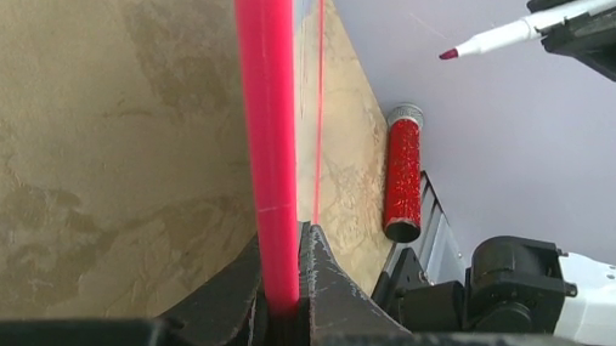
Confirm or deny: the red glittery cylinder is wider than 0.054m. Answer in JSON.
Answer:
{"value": false}
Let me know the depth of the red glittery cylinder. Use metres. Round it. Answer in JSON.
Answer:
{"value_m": 0.57}
